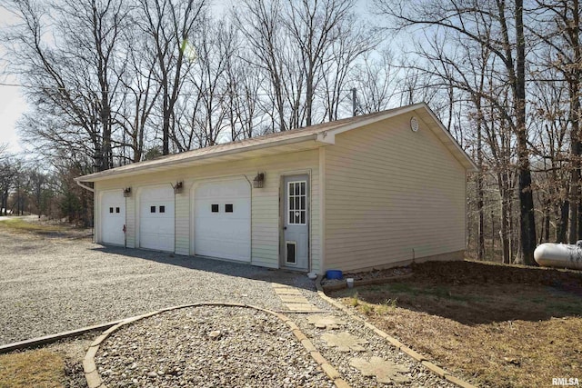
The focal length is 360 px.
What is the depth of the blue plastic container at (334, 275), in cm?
668.8
